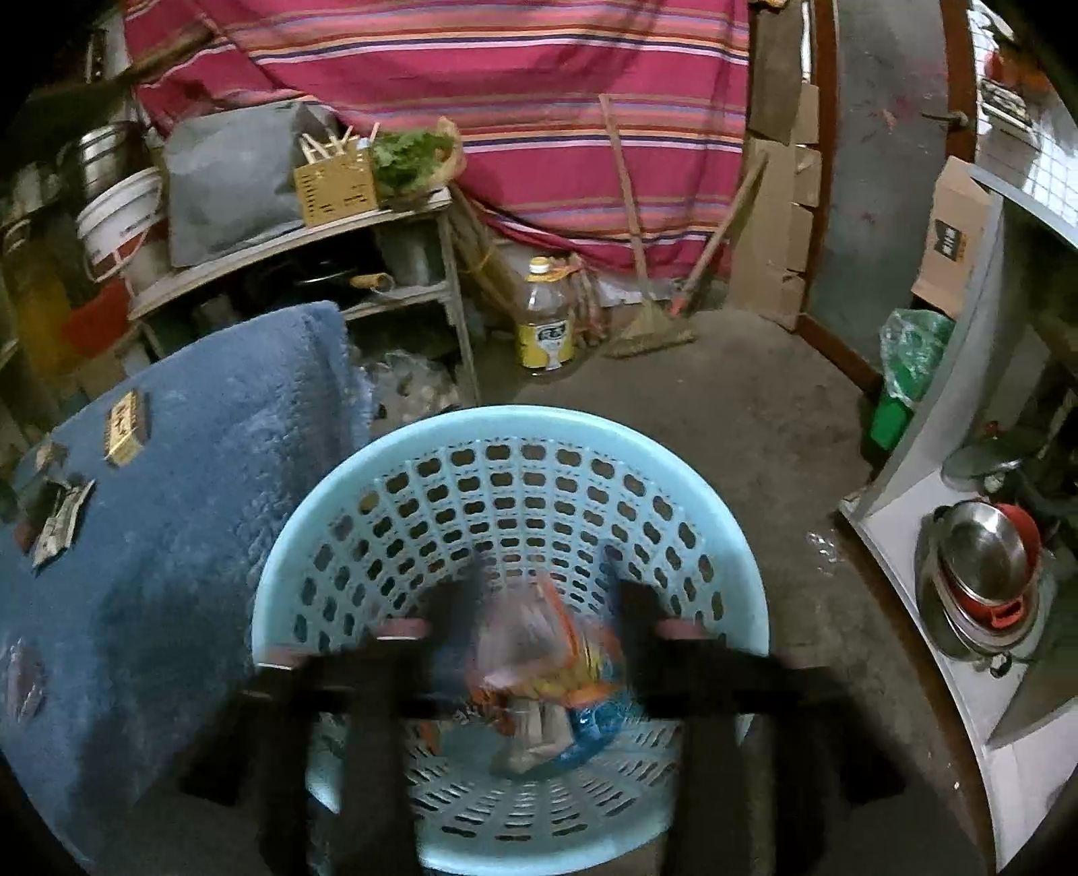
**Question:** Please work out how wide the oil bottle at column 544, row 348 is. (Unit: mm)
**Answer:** 131 mm

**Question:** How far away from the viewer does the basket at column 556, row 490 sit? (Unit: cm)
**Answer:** 28.6 cm

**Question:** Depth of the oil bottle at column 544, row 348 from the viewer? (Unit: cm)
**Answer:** 105.4 cm

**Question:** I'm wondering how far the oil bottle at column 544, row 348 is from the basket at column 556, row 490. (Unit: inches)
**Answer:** 32.1 in

